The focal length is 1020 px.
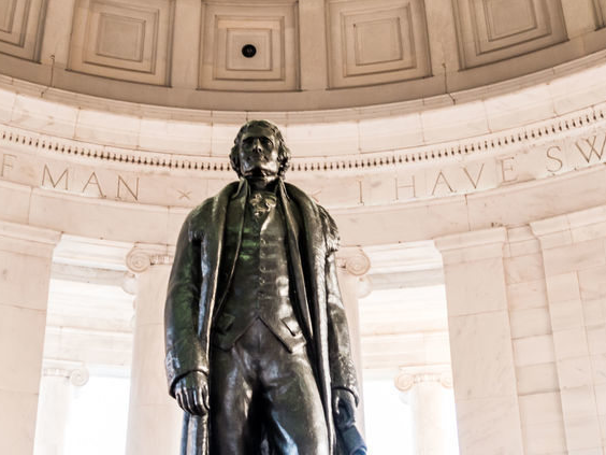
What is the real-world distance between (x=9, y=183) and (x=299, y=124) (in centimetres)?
424

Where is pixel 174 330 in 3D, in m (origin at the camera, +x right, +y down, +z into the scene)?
(-0.73, 0.58, 5.78)

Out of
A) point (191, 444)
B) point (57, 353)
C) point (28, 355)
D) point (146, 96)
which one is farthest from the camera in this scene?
point (57, 353)

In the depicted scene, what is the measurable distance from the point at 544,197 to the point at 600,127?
3.80ft

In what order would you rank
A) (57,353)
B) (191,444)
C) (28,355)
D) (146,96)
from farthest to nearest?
(57,353) > (146,96) > (28,355) > (191,444)

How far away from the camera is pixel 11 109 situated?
13840mm

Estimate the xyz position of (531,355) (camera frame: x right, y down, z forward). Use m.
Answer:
(2.86, 1.60, 13.11)

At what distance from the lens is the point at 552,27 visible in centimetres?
1497

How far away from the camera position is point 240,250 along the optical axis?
611cm

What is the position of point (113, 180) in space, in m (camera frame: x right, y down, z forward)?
(-2.65, -0.66, 14.18)

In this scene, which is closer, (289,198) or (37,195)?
(289,198)

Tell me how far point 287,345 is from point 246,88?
33.7ft

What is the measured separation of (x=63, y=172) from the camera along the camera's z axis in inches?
550

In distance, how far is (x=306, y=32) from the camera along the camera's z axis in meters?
15.9

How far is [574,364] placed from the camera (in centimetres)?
1284

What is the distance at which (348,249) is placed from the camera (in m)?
14.1

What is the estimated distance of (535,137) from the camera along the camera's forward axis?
1402 centimetres

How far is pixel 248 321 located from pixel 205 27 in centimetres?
1073

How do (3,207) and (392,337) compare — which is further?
(392,337)

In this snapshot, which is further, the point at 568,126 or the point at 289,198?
the point at 568,126

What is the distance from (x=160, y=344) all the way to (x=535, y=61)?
667 centimetres

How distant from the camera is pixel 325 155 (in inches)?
580

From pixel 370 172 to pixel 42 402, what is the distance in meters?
7.57
